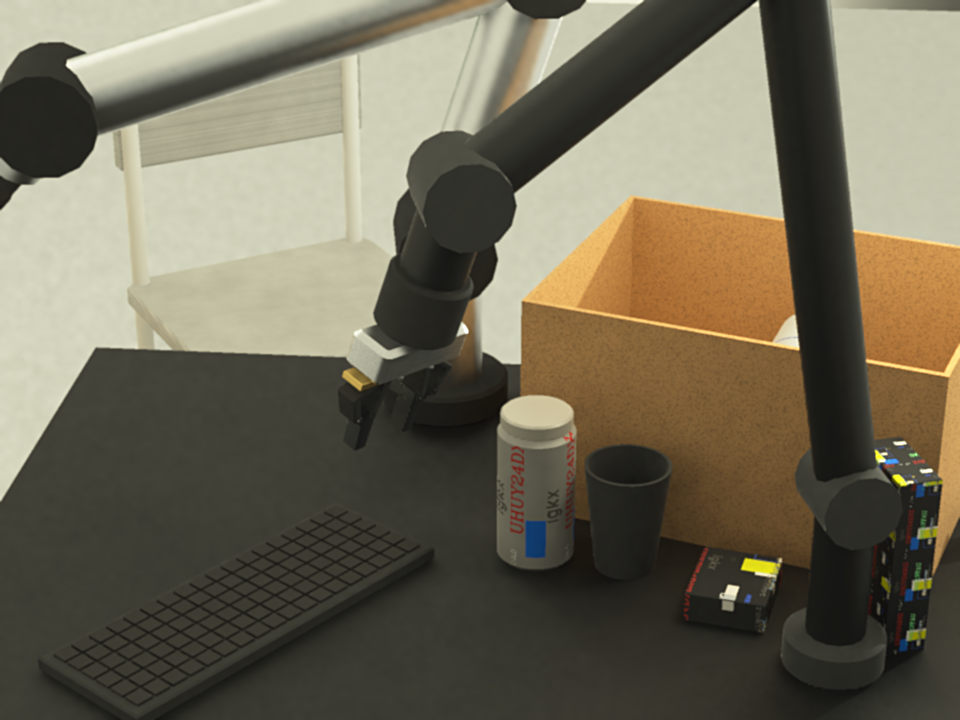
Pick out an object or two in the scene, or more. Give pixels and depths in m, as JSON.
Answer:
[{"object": "jar", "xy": [536, 483], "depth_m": 1.818}]

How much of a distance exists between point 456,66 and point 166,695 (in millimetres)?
4311

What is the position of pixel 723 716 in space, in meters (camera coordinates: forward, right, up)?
(1.660, 0.201, -0.294)

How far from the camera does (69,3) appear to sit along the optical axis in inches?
252.76

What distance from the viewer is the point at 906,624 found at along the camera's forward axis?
1.729 metres

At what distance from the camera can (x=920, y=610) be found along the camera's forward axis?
1.726 metres

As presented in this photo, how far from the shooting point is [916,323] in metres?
2.047

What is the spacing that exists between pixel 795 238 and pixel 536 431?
0.362m

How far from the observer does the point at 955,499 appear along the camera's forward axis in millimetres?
1909

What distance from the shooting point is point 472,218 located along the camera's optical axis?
1406mm

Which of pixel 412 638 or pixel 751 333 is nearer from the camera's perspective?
pixel 412 638

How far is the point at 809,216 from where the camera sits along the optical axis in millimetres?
1515

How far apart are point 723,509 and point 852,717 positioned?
0.283 meters

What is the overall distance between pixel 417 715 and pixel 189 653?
207 millimetres

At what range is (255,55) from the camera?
6.332 feet

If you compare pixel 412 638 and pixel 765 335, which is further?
pixel 765 335

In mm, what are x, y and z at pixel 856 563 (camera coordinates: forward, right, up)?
(1658, 310, -168)

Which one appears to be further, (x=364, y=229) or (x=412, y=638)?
(x=364, y=229)
